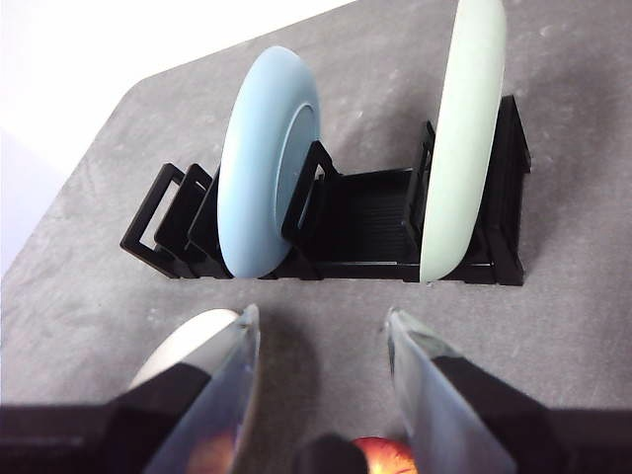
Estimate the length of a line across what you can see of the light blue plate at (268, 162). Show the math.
Actual size ≈ 18.5 cm
Opposite edges: (235, 277), (294, 52)
Size in pixels = sqrt((294 - 235)^2 + (277 - 52)^2) = 233 px
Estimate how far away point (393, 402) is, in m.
0.332
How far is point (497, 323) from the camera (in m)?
0.326
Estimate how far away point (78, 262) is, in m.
0.692
